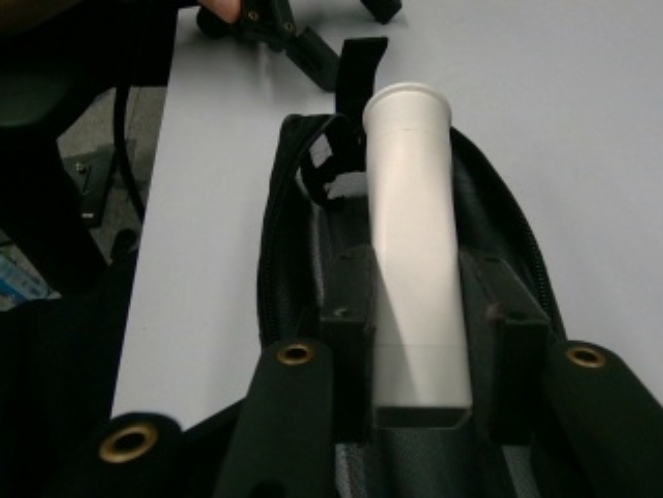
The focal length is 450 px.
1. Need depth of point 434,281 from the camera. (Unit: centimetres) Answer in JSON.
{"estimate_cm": 9.9}
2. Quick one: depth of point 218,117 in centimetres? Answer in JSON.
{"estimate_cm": 31.0}
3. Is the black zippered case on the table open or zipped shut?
Open
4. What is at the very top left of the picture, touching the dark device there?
Part of a person's hand
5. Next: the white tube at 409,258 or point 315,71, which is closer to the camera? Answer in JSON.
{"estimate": "white tube at 409,258"}
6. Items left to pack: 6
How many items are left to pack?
There are 6 items left to pack.
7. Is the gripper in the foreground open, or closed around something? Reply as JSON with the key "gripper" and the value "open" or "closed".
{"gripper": "closed"}
